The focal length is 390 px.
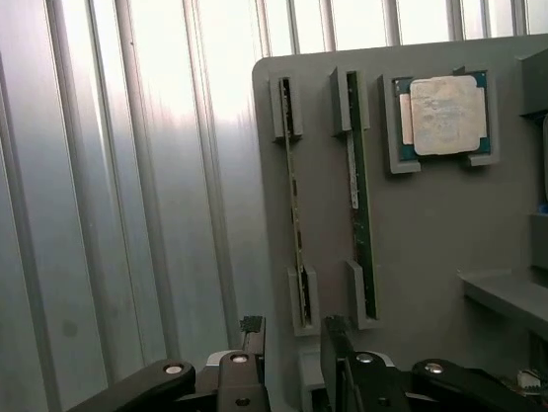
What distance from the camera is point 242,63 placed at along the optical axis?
9.32 inches

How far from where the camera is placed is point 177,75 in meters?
0.236

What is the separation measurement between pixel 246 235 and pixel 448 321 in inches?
5.40

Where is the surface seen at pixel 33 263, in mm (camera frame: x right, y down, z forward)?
(-151, 36, 240)

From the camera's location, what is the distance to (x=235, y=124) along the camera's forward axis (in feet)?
0.783

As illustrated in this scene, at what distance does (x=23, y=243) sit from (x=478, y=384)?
25.3 cm

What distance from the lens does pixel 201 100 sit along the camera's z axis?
0.238 m

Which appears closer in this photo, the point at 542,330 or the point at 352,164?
the point at 542,330

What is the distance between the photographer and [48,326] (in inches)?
9.57

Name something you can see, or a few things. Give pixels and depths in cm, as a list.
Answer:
- ribbed aluminium table (108, 210): 24.0 cm
- ram (296, 210): 22.3 cm
- whitish label (352, 173): 22.5 cm
- flat grey plastic holder plate (432, 250): 23.8 cm

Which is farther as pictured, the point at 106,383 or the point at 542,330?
the point at 106,383

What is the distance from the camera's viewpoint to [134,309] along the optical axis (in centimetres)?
24.4

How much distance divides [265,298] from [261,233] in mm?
42

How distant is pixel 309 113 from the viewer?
23.0 centimetres

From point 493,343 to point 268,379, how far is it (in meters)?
0.144

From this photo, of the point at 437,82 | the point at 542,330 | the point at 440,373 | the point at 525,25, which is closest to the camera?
the point at 440,373

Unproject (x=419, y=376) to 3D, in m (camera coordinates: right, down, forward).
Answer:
(0.037, 0.043, 0.098)

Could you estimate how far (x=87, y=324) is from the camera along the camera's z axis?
24.4cm
